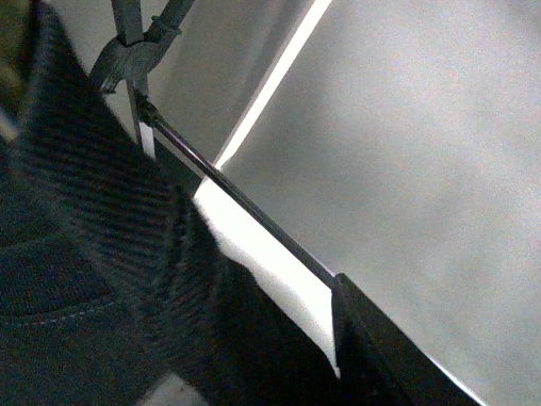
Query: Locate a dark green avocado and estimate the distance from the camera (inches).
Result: There isn't a dark green avocado in this view.
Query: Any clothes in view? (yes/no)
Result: Yes
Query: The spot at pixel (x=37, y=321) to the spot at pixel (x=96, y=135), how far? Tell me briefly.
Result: roughly 2.6 inches
